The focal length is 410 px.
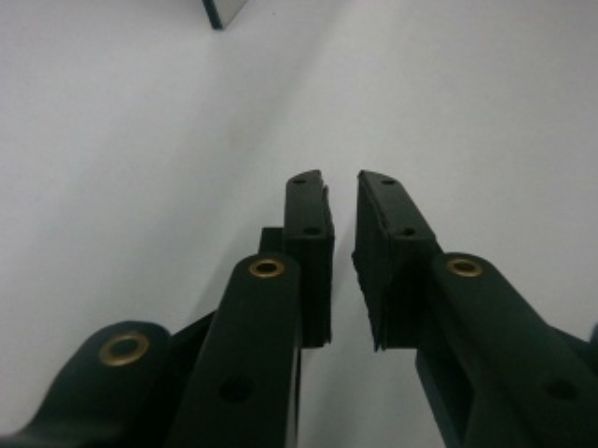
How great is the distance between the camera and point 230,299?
2.64 inches

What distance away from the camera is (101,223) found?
12.6cm

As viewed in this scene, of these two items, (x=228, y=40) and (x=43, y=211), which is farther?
(x=228, y=40)

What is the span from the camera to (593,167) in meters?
0.15

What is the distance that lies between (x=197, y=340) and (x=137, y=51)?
0.13 metres

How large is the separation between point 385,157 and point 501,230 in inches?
1.85

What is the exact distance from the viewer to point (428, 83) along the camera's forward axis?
157 mm

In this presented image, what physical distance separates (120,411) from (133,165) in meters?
0.10

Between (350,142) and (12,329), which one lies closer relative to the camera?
(12,329)

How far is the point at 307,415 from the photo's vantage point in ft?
0.36

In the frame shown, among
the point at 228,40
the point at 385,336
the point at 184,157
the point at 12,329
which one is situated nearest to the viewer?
the point at 385,336

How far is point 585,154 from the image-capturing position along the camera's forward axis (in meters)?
0.15

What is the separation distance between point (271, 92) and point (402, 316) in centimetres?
10.0

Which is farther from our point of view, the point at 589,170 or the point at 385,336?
the point at 589,170

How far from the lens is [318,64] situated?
0.513 feet

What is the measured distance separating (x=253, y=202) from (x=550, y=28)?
15.6 cm

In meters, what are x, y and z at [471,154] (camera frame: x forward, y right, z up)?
(0.147, 0.064, 0.026)

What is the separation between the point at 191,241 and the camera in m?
0.13

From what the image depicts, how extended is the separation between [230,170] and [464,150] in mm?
85

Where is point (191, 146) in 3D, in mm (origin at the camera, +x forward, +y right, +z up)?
(139, -36, 26)

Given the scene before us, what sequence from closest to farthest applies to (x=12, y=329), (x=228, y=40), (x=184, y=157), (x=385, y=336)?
(x=385, y=336), (x=12, y=329), (x=184, y=157), (x=228, y=40)

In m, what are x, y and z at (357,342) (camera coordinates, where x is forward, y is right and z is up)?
(0.112, 0.016, -0.033)

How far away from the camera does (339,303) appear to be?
0.371 ft
